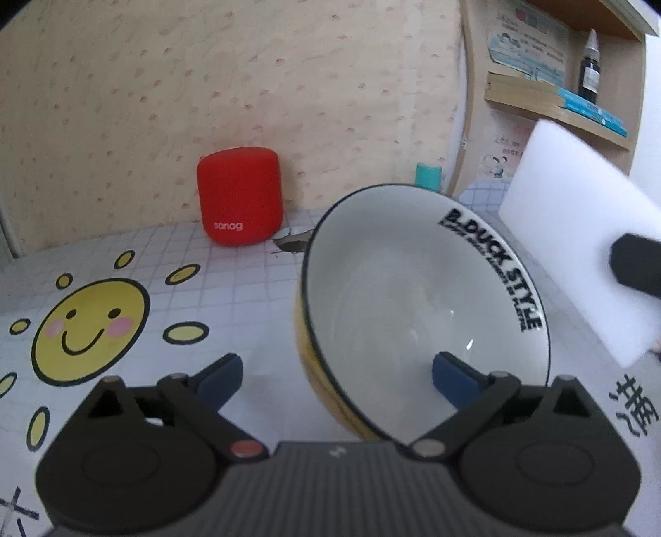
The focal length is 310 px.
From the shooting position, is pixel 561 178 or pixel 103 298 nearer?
pixel 561 178

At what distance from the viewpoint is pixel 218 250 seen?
273 millimetres

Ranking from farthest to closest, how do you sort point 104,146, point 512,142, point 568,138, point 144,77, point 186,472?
point 512,142
point 104,146
point 144,77
point 568,138
point 186,472

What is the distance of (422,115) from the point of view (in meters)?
0.301

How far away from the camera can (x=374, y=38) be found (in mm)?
236

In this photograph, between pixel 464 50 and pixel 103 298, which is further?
pixel 464 50

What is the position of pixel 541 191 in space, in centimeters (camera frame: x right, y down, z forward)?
(9.1, -4.3, 11.1)

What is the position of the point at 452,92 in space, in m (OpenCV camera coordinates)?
(0.131, -0.224, 0.284)

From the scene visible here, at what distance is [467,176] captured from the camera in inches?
13.31

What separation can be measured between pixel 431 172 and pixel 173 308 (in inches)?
10.89

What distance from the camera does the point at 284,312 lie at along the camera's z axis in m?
0.214

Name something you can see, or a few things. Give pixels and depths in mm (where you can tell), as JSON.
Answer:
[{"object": "sponge", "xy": [578, 256]}, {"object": "red speaker", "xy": [240, 198], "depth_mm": 251}, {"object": "bowl", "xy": [405, 298]}]

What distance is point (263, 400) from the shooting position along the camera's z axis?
15.6 centimetres

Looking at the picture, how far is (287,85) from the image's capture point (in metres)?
0.256

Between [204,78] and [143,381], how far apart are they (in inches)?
10.73

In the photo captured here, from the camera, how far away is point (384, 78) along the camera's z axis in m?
0.267

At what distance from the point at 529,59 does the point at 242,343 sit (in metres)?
0.435

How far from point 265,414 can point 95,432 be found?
104 mm
